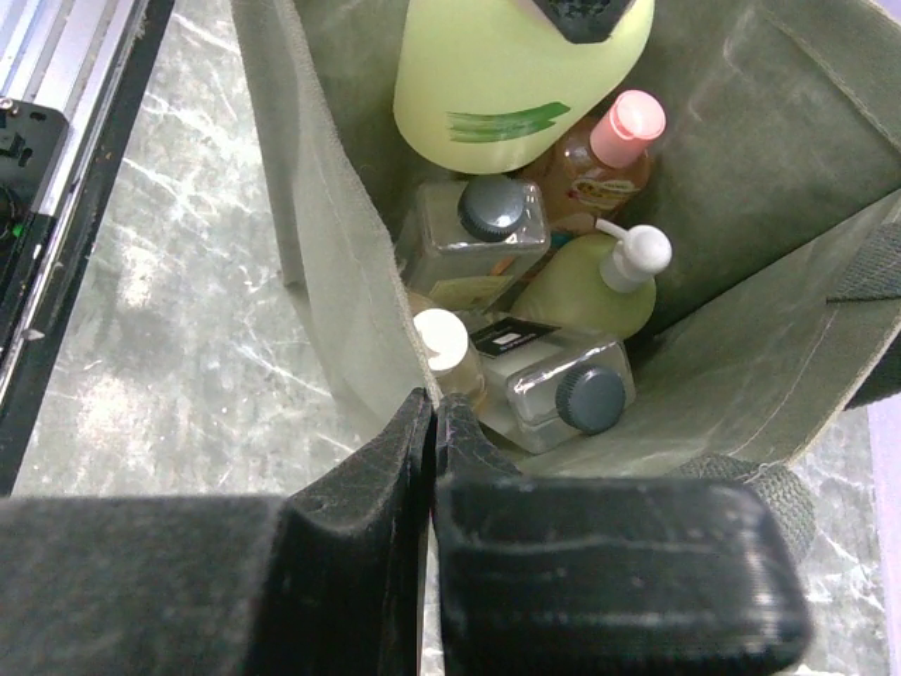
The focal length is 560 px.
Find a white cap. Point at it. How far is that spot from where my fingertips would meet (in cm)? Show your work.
Where the fingertips would meet: at (449, 396), depth ≈ 14.9 cm
White cap: at (442, 331), depth ≈ 26.3 cm
Ahead = object depth − fingertip depth = 26.3 − 14.9 = 11.4 cm
Right of the fingertips ≈ -0.6 cm
Down from the fingertips ≈ -1.8 cm
Distance = √(ahead² + right² + down²) = √(11.4² + (-0.6)² + (-1.8)²) = 11.6 cm
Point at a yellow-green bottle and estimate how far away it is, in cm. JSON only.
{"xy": [599, 288], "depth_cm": 35.0}
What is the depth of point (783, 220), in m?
0.276
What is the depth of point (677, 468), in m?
0.177
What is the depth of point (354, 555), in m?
0.040
